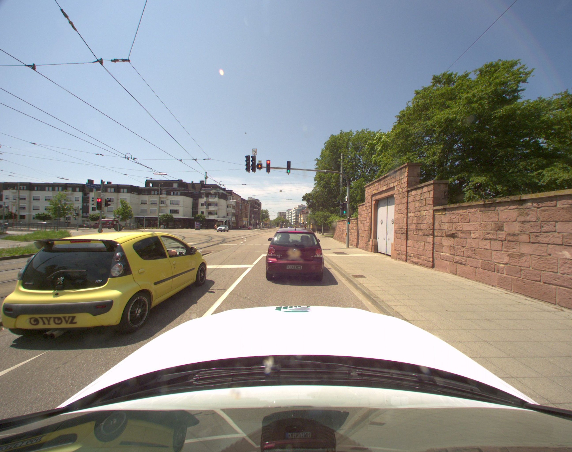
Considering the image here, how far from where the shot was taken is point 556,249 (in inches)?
146

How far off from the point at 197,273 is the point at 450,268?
6.96 metres

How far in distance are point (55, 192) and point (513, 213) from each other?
9254cm

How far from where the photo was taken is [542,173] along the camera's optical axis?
1011 cm

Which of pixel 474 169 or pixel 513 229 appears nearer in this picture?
pixel 513 229

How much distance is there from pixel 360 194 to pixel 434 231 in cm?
1384

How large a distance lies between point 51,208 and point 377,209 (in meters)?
76.2

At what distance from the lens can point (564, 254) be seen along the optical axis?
3585 mm

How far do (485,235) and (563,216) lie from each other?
1.51 m

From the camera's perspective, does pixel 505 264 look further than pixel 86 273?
Yes

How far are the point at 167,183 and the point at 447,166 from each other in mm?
74229

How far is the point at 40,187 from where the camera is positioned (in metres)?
62.0

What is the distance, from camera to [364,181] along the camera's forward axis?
24.5 meters

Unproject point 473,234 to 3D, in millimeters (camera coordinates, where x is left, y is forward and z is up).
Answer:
(-4625, 5393, -247)

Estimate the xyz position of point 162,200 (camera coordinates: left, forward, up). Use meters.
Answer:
(39.23, 65.59, 7.31)

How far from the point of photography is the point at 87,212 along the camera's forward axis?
62.3 meters

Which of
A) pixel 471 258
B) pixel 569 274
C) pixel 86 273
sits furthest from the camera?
pixel 471 258

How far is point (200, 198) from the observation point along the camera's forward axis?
235 ft

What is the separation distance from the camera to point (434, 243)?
6842 millimetres

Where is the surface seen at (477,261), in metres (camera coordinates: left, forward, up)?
(-4.62, 5.27, -0.90)

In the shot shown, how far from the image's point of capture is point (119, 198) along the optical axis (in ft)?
204

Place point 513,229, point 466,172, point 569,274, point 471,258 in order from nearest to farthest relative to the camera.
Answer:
point 569,274
point 513,229
point 471,258
point 466,172

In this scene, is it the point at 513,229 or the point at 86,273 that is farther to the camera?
the point at 513,229
